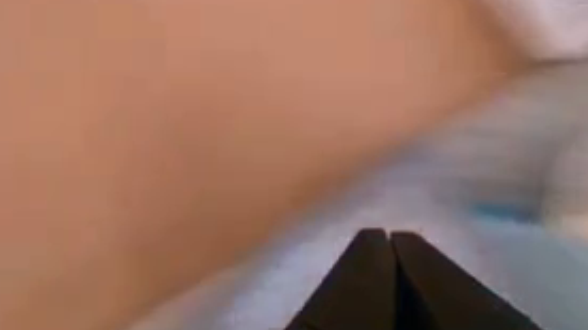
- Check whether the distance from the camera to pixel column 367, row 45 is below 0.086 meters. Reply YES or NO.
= NO
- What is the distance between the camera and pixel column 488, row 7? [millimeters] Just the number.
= 182
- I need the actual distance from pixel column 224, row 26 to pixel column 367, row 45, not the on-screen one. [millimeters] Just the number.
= 37
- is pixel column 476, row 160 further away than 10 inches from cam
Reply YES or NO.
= NO
